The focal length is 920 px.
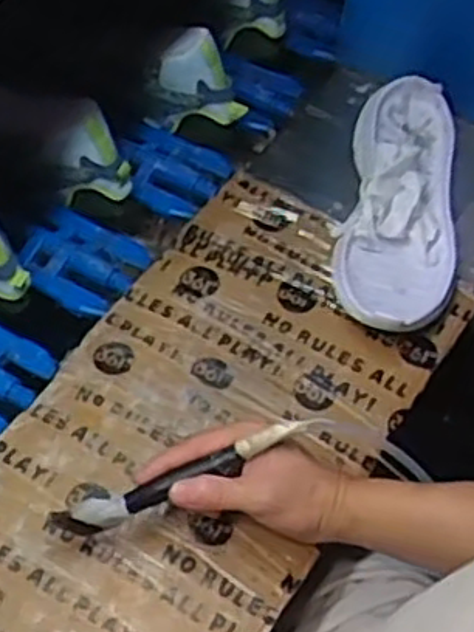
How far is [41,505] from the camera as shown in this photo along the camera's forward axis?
2.171 feet

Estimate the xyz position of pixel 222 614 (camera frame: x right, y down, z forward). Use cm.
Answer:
(-1.0, 20.6, 63.0)

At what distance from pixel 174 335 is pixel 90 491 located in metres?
0.153

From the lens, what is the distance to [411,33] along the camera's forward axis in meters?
1.004

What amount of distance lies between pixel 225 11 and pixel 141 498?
571 millimetres

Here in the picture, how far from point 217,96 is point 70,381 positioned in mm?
336

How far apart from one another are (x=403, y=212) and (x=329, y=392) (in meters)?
0.177

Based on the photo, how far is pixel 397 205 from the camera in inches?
31.49

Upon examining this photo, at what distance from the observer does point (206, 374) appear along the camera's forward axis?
73.6 cm

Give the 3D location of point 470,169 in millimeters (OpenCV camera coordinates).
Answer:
(219, -137, 883)

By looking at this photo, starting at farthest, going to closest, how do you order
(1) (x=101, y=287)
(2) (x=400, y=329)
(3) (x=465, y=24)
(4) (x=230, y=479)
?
(3) (x=465, y=24), (1) (x=101, y=287), (2) (x=400, y=329), (4) (x=230, y=479)

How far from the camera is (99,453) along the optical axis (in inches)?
27.08

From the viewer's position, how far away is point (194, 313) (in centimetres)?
77.1

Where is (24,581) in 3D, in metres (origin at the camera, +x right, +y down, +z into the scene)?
(-0.148, 0.185, 0.630)

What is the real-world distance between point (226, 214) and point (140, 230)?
159mm

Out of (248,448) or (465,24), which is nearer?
(248,448)

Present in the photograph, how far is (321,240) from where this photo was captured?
81.8 centimetres

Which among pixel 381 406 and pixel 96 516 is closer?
pixel 96 516

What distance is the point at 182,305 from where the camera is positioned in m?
0.774

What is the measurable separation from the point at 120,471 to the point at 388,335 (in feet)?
0.805

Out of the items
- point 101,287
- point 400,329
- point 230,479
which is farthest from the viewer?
point 101,287

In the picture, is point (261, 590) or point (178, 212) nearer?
point (261, 590)

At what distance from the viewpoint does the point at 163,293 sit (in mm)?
778
